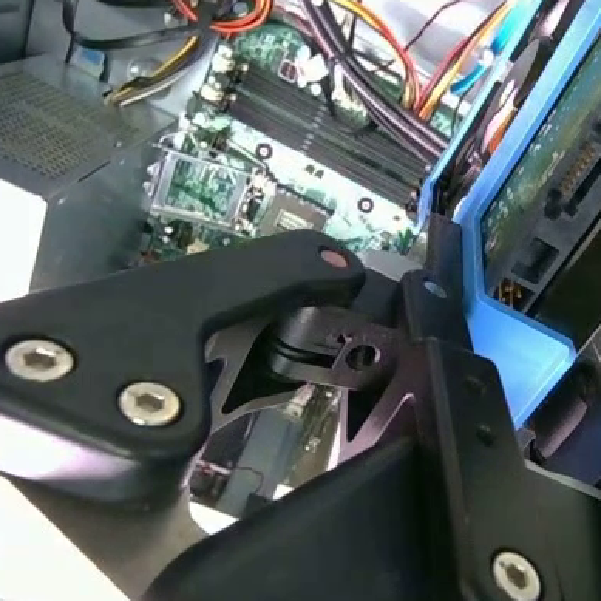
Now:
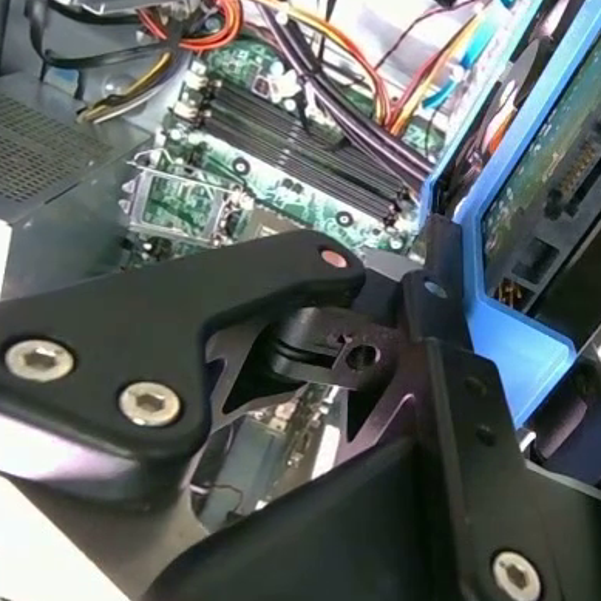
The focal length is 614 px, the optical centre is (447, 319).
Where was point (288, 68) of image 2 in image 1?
[315, 53]
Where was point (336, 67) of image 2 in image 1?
[361, 53]
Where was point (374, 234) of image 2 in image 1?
[395, 220]
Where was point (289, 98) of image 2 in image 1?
[315, 82]
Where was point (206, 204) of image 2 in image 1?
[228, 189]
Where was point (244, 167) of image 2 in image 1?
[267, 152]
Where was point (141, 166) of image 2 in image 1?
[166, 148]
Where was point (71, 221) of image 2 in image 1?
[99, 201]
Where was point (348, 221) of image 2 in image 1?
[369, 207]
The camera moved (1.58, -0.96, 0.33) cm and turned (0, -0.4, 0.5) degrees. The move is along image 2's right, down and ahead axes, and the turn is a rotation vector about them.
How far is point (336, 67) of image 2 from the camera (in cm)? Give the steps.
Same point in image 1: (361, 53)
Lens distortion: small
With the camera's turn undone = (361, 53) rotated by (0, 0.4, -0.5) degrees = (363, 54)
Disparity in x = 363 - 336 = 27 px
Pixels from centre = 363 - 447 = -84 px
Depth = (focal length × move right - pixels from centre × move ahead) / disparity = (614 × 1.58 - (-84) × 0.33) / 27 = (970.12 - (-27.72)) / 27 = 997.84 / 27 = 37.0 cm
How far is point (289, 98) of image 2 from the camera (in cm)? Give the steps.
Same point in image 1: (315, 82)
Lens distortion: small
With the camera's turn undone = (315, 82) rotated by (0, 0.4, -0.5) degrees = (317, 83)
Disparity in x = 317 - 289 = 28 px
Pixels from centre = 317 - 447 = -130 px
Depth = (focal length × move right - pixels from centre × move ahead) / disparity = (614 × 1.58 - (-130) × 0.33) / 28 = (970.12 - (-42.9)) / 28 = 1013.02 / 28 = 36.2 cm
